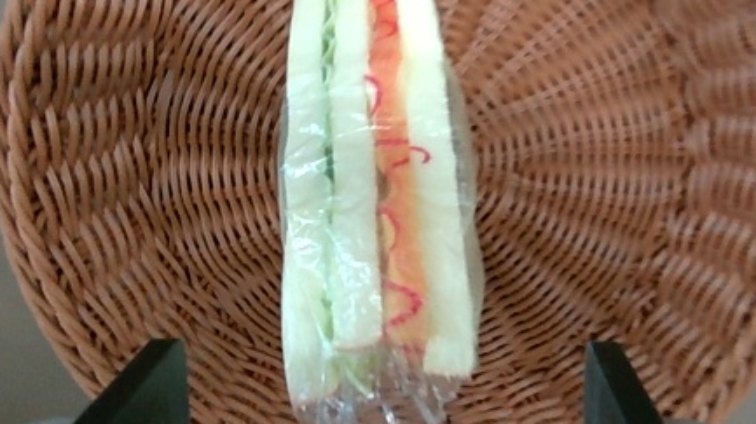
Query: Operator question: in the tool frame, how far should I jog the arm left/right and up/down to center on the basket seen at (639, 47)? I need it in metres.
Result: 0.090 m to the right and 0.068 m up
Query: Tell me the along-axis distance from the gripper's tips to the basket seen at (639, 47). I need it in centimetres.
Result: 11.2 cm
